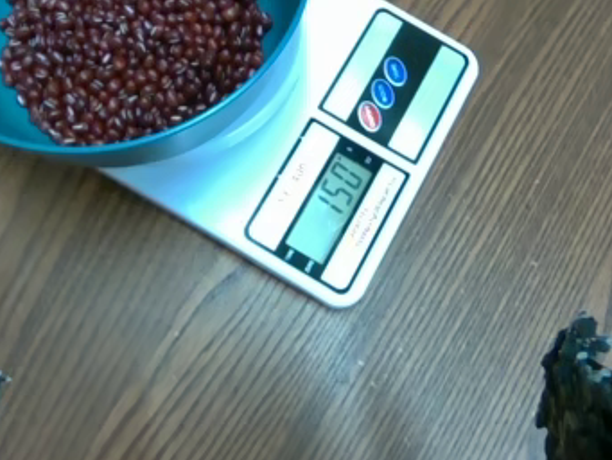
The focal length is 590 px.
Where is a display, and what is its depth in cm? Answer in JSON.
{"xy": [325, 216], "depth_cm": 27.5}
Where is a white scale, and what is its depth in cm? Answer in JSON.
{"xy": [297, 187], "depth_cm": 27.7}
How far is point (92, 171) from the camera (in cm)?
30.4
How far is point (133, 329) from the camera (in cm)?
27.8
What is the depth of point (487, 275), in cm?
28.3
